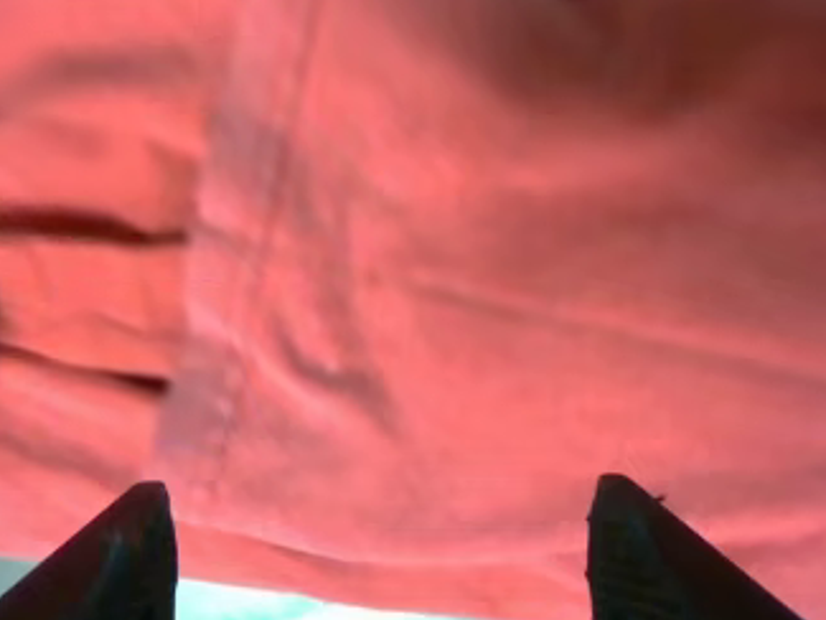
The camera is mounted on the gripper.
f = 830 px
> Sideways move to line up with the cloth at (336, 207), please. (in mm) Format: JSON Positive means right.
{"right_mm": -11}
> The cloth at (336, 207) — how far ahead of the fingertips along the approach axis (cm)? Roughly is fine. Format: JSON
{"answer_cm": 12}
